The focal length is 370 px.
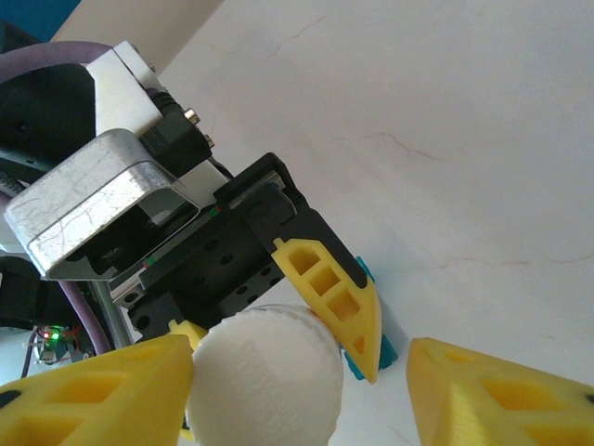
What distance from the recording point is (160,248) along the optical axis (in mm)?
165

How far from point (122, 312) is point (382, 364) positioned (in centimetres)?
36.5

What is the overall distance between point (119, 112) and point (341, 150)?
0.33m

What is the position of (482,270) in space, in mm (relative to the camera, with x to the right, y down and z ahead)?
(165, 42, 320)

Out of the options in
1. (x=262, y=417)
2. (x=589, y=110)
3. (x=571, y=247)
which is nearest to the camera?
(x=262, y=417)

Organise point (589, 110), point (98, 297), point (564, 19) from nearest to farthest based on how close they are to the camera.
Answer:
point (589, 110)
point (564, 19)
point (98, 297)

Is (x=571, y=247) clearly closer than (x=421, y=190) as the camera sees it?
Yes

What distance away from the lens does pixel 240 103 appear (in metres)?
0.52

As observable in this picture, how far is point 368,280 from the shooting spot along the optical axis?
0.14 m

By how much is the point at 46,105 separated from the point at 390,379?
32.2 cm

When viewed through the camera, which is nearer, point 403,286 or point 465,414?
point 465,414

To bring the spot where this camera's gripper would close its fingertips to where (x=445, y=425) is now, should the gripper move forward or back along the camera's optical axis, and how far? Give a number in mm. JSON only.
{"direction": "back", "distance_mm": 22}

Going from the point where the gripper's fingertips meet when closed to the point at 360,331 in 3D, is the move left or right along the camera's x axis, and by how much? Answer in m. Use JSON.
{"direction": "right", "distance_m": 0.024}

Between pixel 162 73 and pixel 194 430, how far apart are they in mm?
647

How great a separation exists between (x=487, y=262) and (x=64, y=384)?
1.083 ft

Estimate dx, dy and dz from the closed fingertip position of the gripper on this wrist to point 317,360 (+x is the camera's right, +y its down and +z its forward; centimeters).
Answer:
(0.5, 0.2, 0.0)

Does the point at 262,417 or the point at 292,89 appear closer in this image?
the point at 262,417

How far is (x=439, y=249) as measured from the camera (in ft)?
1.12

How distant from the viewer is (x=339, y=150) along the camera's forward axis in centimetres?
42.0

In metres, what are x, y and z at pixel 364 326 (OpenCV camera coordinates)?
(0.027, 0.040, 0.140)

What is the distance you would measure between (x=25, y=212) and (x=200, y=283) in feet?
0.28

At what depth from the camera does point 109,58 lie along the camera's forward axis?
4.54 inches

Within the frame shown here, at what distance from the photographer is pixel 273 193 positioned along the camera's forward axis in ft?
0.53

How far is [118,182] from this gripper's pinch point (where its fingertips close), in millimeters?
67

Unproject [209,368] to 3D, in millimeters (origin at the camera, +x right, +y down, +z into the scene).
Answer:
(-22, 38, 95)

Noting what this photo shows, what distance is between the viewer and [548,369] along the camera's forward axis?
28.0 cm

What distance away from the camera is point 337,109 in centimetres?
43.8
